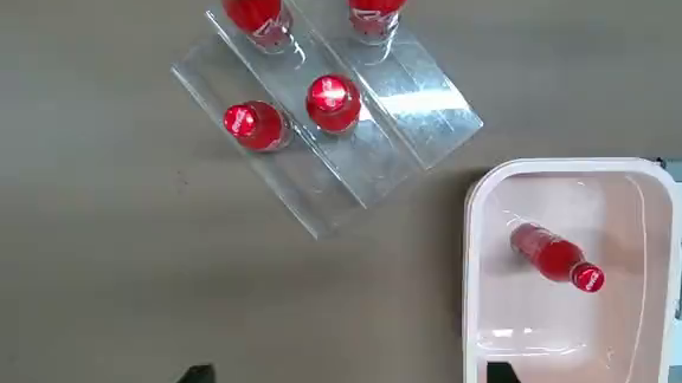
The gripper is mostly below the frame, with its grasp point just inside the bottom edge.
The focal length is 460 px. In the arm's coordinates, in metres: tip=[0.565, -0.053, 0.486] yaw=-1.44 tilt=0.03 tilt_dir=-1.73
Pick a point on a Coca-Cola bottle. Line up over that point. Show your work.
Coca-Cola bottle: at (559, 258)
Where the gripper would land: (365, 203)
Error right in the picture ≈ 0.218 m
Error up in the picture ≈ -0.051 m
Picture right, in the arm's axes = (cos(yaw), sin(yaw)) = (cos(-1.44), sin(-1.44)) = (0.130, -0.991)
Picture up, in the arm's axes = (-sin(yaw), cos(yaw)) = (0.991, 0.130)
Move = error right × picture right + error up × picture up = 0.218 × (0.130, -0.991) + (-0.051) × (0.991, 0.130) = (-0.022, -0.223) m
New position = tip + move = (0.565, -0.053) + (-0.022, -0.223) = (0.543, -0.276) m
Length of the move = √((-0.022)² + (-0.223)²) = 0.224 m
Lined up to begin with (within 0.02 m)? 0.224 ≥ 0.02, so no
